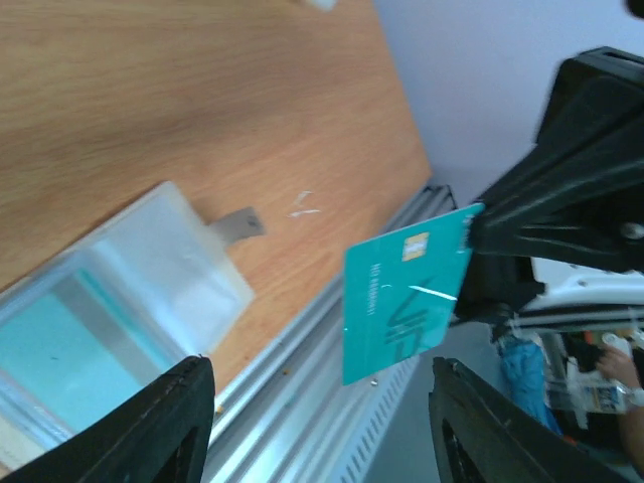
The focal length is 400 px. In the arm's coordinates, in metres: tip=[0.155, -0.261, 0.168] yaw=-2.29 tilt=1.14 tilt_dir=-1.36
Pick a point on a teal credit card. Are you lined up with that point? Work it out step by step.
Teal credit card: at (406, 274)
Where the gripper would land, going straight down: (61, 378)
Gap right in the picture ≈ 0.044 m
Gap up in the picture ≈ 0.036 m
Picture right, in the arm's axes = (cos(yaw), sin(yaw)) = (cos(-2.29), sin(-2.29)) = (-0.659, -0.752)
Picture up, in the arm's axes = (-sin(yaw), cos(yaw)) = (0.752, -0.659)
Move = gap right × picture right + gap up × picture up = 0.044 × (-0.659, -0.752) + 0.036 × (0.752, -0.659) = (-0.002, -0.057) m
Goal = tip + move = (0.155, -0.261) + (-0.002, -0.057) = (0.153, -0.318) m
Length of the move = √((-0.002)² + (-0.057)²) = 0.057 m
Lined up (within 0.02 m)? 0.057 ≥ 0.02, so no
